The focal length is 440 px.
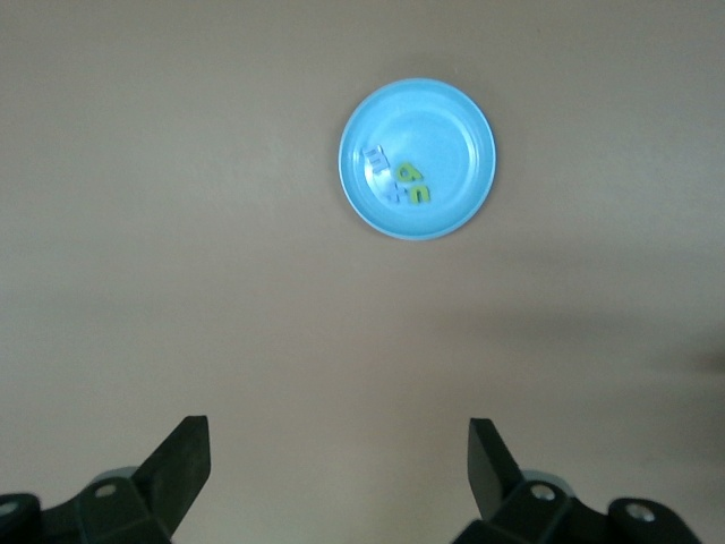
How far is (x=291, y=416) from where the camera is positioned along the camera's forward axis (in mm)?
657

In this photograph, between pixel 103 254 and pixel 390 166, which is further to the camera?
pixel 103 254

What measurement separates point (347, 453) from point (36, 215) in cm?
58.4

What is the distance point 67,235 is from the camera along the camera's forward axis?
25.49 inches

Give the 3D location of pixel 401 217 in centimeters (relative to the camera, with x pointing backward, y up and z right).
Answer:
(-58.9, 8.0, 4.7)

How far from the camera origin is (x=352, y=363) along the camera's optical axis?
0.64 meters

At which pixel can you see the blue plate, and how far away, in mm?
(459, 119), 561 mm

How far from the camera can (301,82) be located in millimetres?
583

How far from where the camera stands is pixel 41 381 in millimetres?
689

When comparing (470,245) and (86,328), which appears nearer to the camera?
(470,245)

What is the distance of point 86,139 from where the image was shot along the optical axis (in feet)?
2.04

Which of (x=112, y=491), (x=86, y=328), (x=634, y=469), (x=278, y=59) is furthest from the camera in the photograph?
(x=86, y=328)

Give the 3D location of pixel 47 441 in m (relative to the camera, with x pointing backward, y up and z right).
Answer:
(-0.704, -0.266, -0.516)

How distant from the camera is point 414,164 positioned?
58.2 cm

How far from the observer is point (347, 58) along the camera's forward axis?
574 mm

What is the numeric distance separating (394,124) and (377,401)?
38.9 centimetres

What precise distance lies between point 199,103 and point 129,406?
0.47m

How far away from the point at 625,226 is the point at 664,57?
0.21 metres
